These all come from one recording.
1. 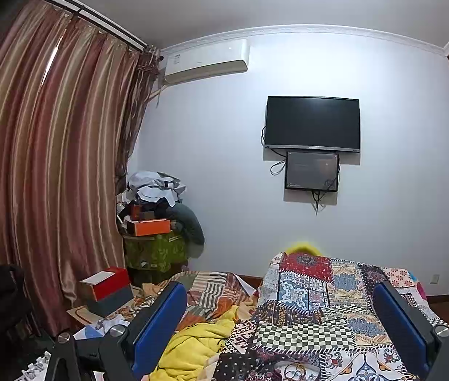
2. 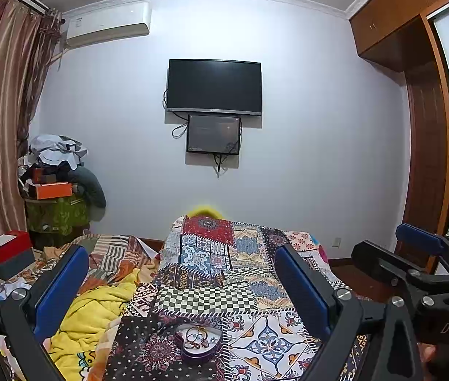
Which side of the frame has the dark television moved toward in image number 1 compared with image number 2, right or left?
right
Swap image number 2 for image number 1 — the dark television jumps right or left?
right
